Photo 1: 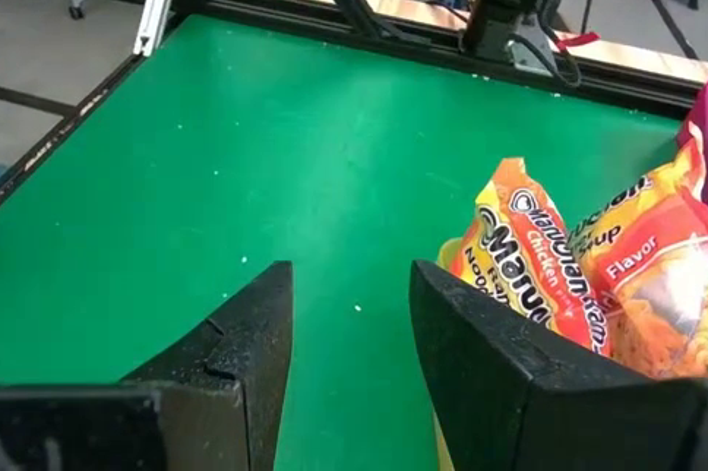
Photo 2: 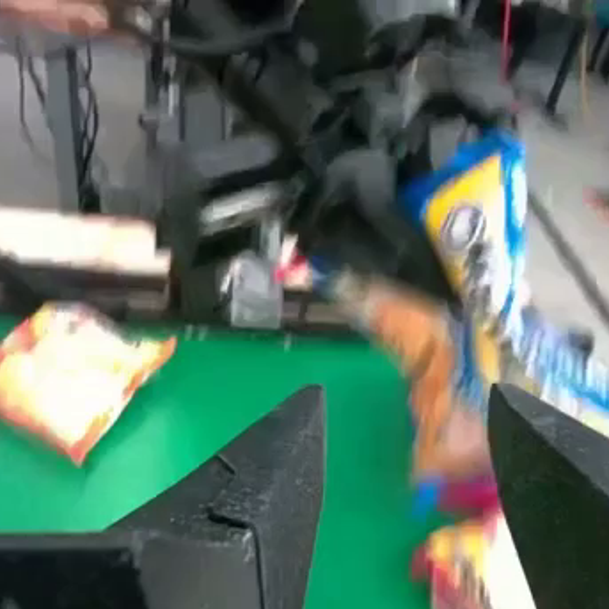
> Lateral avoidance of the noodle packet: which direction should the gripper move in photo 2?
right
